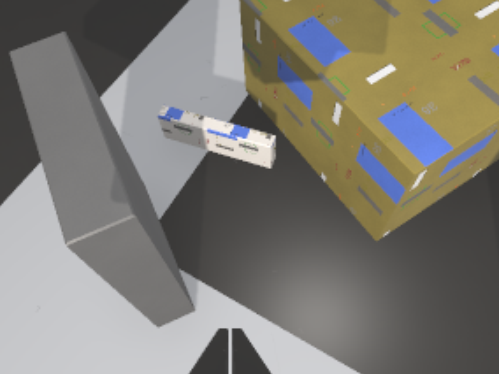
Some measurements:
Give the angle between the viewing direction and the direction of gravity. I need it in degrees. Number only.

28

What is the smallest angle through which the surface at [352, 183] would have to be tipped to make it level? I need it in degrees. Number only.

90

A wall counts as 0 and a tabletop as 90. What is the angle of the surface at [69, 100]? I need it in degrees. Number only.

90

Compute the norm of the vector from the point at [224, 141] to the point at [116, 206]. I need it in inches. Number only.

7

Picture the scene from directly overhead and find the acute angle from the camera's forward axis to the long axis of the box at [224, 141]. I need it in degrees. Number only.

66

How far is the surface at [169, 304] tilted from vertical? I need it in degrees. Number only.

0

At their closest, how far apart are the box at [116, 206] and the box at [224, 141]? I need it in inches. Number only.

2

